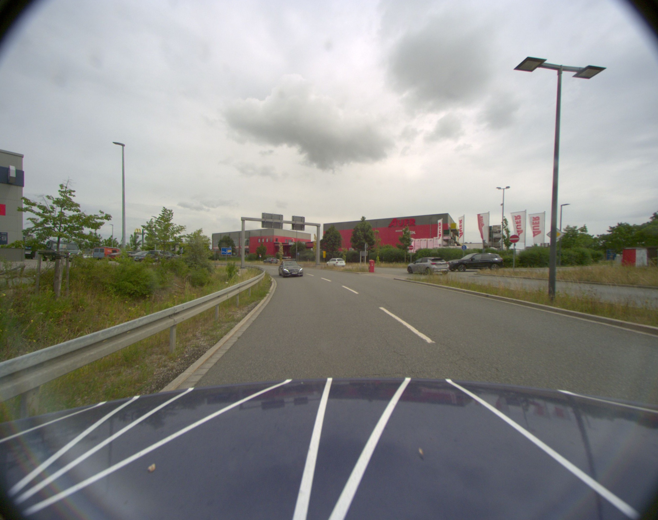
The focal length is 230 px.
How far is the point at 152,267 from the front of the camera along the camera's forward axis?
15539 mm

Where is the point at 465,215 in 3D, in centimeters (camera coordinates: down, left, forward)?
(-666, -1930, 3307)

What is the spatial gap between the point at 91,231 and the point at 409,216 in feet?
189

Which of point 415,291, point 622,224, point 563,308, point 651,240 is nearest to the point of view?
point 563,308

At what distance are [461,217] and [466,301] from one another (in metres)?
30.9

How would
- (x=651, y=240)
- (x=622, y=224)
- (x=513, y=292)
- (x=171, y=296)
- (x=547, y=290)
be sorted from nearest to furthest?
(x=547, y=290), (x=513, y=292), (x=171, y=296), (x=651, y=240), (x=622, y=224)

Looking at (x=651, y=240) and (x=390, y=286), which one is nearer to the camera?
(x=390, y=286)

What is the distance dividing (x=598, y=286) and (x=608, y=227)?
80.4 metres

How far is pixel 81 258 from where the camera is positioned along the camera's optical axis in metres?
10.9

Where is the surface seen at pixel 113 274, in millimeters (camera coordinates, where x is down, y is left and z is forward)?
(590, 10940, 11683)

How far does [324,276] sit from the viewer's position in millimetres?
20648

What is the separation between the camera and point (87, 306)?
9200 millimetres

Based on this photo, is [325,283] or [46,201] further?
[325,283]

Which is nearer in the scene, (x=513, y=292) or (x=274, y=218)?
(x=513, y=292)

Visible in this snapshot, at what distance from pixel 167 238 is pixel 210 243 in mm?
13206

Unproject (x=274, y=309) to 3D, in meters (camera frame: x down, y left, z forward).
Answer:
(1.63, 1.97, 8.11)

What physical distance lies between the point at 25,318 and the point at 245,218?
24268mm

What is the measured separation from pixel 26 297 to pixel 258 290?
288 inches

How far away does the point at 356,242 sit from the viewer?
48.8m

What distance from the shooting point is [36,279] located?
30.8 ft

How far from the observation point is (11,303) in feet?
24.8

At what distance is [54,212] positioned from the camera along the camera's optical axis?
868 cm

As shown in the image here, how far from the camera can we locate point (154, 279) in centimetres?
1335
